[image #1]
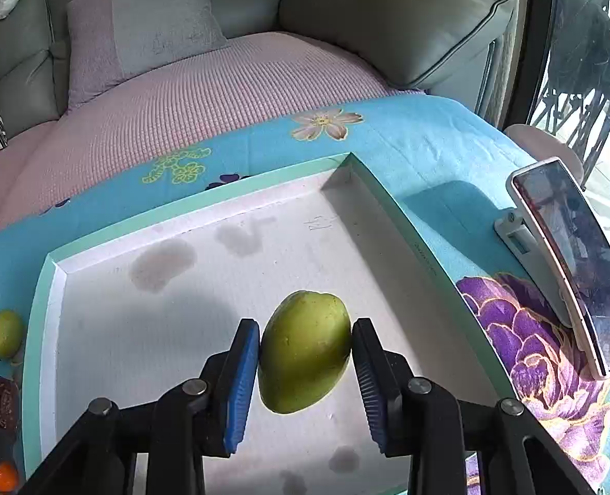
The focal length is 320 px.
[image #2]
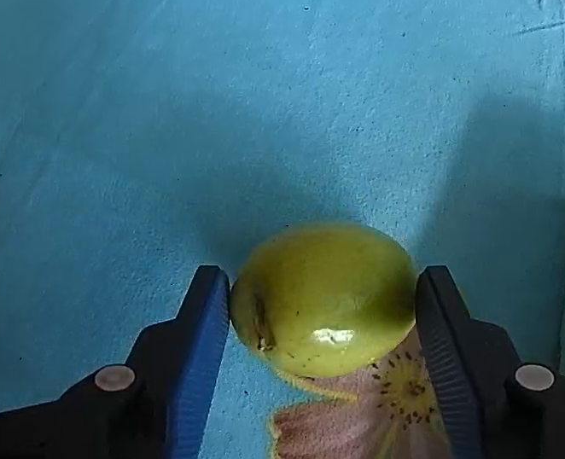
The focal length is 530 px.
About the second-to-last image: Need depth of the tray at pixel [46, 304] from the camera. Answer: about 20.0 cm
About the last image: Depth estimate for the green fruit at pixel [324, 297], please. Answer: about 11.2 cm
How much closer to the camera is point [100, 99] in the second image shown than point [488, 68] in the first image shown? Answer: 26.0 cm
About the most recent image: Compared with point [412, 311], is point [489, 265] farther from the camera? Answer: yes
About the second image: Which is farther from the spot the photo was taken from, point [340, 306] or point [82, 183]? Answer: point [82, 183]
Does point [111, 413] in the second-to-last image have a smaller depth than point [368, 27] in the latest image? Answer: yes
